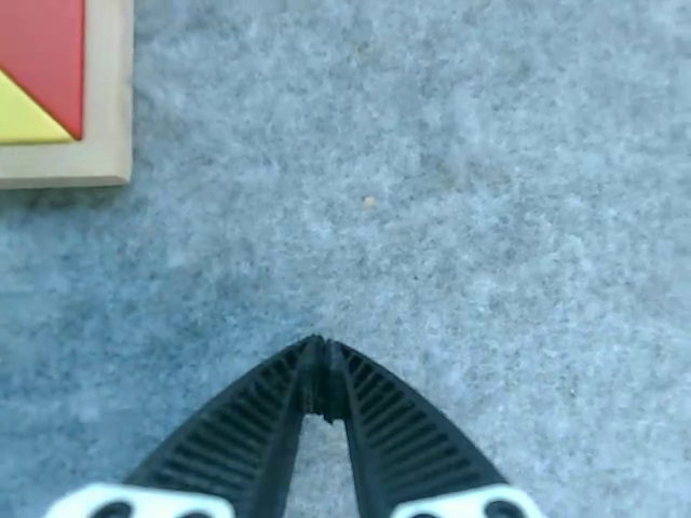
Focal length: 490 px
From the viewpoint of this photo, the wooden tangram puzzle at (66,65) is 0.127 meters away.
